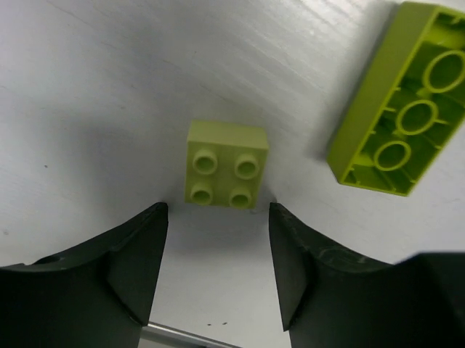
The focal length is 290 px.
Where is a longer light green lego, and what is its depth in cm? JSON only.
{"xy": [400, 102], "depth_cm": 9.9}
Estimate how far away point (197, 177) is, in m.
0.12
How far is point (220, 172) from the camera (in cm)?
11.4
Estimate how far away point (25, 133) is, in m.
0.12
